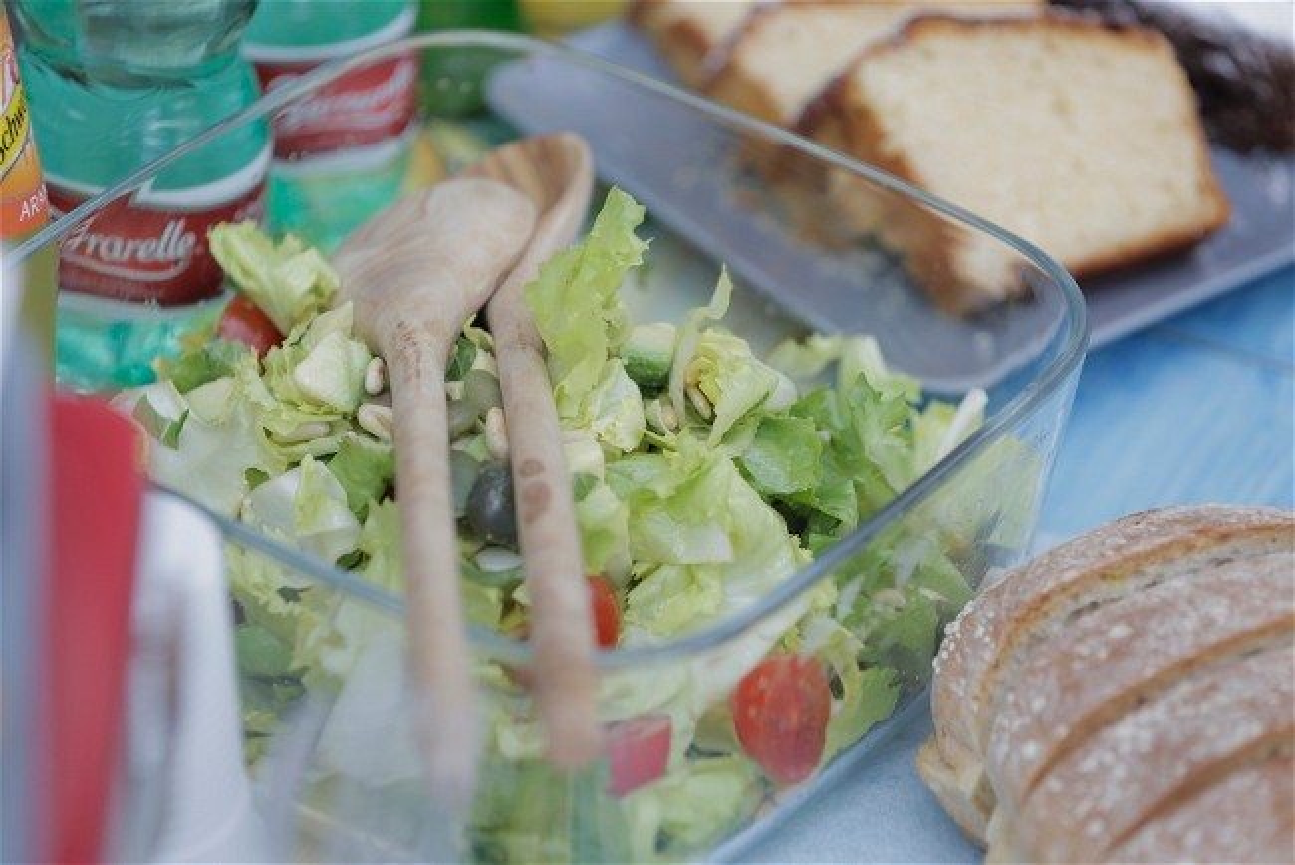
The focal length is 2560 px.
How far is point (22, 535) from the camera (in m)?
0.68
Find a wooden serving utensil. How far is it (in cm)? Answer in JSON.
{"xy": [417, 341], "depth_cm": 89.1}
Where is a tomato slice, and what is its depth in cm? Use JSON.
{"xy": [783, 716], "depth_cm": 81.0}
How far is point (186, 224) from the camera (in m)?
1.00
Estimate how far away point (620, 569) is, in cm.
85.1
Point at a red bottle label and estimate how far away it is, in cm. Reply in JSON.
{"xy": [154, 240], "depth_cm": 99.2}
